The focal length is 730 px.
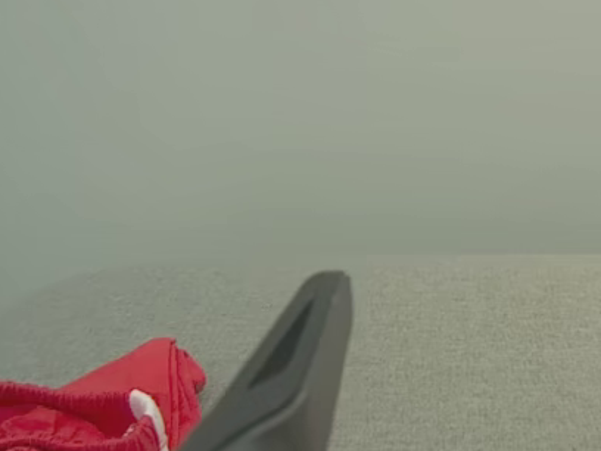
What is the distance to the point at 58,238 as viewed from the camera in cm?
86.9

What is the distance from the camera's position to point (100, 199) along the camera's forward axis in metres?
0.842

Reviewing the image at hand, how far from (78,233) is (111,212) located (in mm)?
48

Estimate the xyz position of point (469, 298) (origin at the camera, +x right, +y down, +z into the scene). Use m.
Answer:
(0.103, 0.045, 0.431)

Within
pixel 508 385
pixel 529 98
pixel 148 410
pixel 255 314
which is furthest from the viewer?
pixel 529 98

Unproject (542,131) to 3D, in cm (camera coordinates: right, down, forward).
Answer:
(25.1, -10.0, 72.5)

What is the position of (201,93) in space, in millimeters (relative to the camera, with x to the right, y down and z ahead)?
(-96, -133, 774)

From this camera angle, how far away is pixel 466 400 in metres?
0.338

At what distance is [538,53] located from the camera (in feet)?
2.280

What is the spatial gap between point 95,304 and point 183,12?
14.16 inches

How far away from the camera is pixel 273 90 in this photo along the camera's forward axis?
29.89 inches

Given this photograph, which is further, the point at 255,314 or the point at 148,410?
the point at 255,314

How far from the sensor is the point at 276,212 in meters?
0.813

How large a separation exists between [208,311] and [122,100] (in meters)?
0.397

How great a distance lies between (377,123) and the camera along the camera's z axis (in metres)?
0.753

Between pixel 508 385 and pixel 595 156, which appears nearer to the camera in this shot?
pixel 508 385

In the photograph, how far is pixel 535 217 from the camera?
0.764 meters

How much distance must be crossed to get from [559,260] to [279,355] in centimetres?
42.4

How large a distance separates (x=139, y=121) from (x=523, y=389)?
56.4 cm

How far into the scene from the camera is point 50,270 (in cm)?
88.7

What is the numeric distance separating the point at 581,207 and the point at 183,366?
53.6 centimetres

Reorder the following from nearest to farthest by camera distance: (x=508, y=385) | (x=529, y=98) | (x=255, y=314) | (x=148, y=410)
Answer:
(x=148, y=410) < (x=508, y=385) < (x=255, y=314) < (x=529, y=98)

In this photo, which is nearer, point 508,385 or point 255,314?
point 508,385
